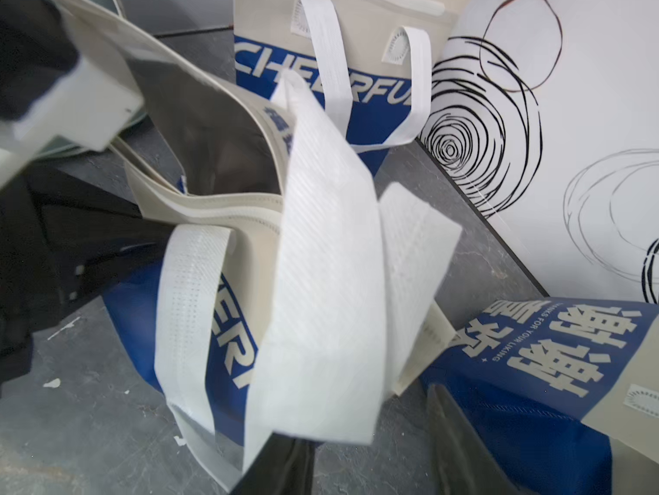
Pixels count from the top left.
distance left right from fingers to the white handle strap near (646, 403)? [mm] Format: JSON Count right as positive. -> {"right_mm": 194}
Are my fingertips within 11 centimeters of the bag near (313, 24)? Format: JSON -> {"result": false}
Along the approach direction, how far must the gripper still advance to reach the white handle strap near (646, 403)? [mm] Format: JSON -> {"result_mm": 74}
